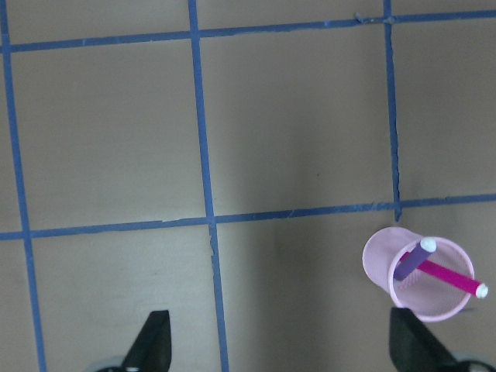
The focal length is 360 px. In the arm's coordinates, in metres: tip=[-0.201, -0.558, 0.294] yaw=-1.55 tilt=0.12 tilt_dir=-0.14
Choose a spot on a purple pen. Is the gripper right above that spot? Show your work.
Purple pen: at (426, 247)
Going straight down, the gripper lands at: (257, 234)
Gap right in the image ≈ 0.163 m
Gap up in the image ≈ -0.003 m
Image right, in the arm's axes = (cos(yaw), sin(yaw)) = (cos(-1.55), sin(-1.55)) = (0.021, -1.000)
Image up, in the arm's axes = (-sin(yaw), cos(yaw)) = (1.000, 0.021)
Move = gap right · image right + gap up · image up = 0.163 · (0.021, -1.000) + (-0.003) · (1.000, 0.021) = (0.000, -0.163) m
Target = tip + move = (-0.201, -0.558) + (0.000, -0.163) = (-0.201, -0.721) m
Length of the move = √(0.000² + (-0.163)²) = 0.163 m
Lined up (within 0.02 m)? 0.163 ≥ 0.02, so no
